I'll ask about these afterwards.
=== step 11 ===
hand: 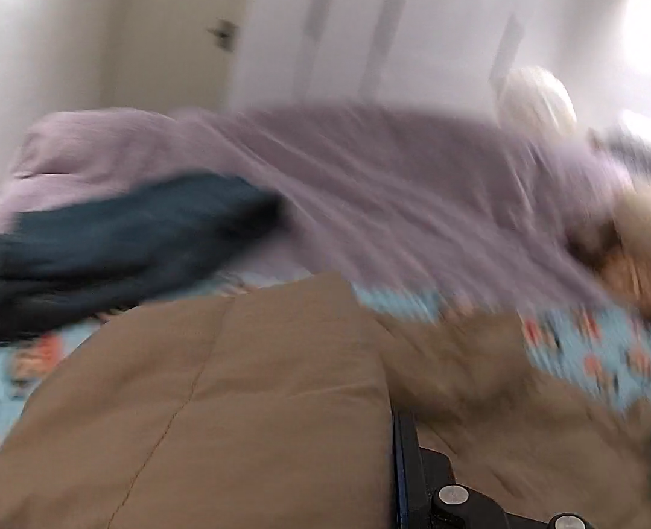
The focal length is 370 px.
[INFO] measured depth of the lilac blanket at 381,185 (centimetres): 78.0
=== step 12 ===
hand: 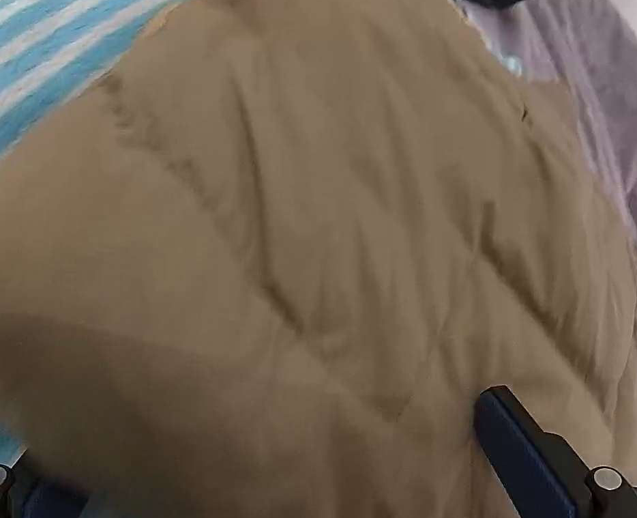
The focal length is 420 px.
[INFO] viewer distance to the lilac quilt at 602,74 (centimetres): 66.2
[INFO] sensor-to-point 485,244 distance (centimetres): 12.1
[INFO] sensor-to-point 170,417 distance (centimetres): 6.9
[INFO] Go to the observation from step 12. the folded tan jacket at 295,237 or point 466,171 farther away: point 466,171
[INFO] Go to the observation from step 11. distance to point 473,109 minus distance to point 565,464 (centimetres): 172.5
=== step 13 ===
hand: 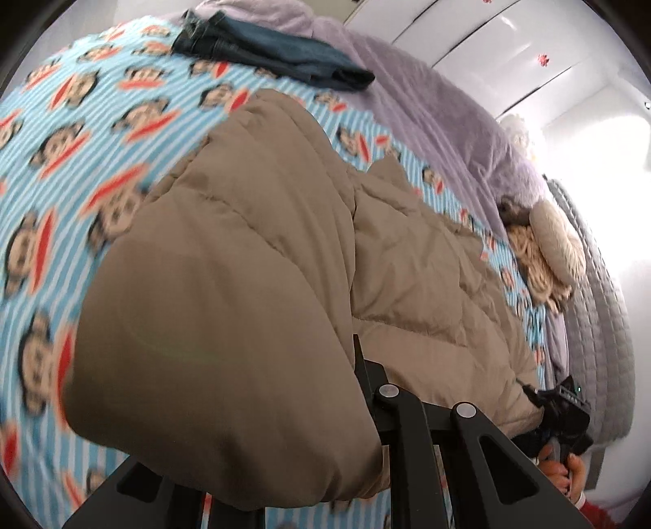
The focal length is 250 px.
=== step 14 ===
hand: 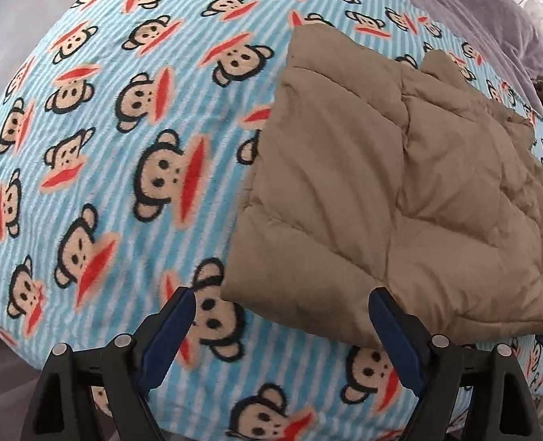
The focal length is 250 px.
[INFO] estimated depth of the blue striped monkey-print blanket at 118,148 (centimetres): 19.6
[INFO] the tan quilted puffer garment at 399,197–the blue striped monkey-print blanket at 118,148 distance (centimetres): 24.3
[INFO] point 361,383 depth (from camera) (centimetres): 16.4
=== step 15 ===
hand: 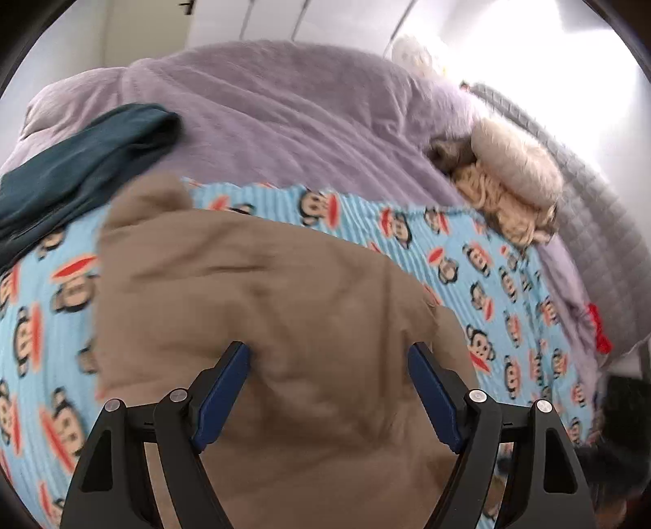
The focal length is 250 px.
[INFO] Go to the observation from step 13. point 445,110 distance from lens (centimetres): 71.2
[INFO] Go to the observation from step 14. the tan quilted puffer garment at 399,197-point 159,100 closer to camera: tan quilted puffer garment at 399,197
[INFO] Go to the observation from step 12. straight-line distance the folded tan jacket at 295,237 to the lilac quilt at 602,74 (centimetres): 90.3
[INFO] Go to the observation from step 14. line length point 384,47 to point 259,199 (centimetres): 31.8
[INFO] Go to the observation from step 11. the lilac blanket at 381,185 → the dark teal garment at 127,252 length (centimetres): 53.1
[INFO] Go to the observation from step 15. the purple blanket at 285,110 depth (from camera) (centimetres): 50.1
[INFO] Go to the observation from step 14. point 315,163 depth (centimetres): 14.5
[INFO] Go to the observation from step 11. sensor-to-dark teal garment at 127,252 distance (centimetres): 41.6
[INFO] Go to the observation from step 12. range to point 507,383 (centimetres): 11.3
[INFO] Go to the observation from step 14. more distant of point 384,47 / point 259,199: point 384,47
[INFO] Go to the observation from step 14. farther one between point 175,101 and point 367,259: point 175,101
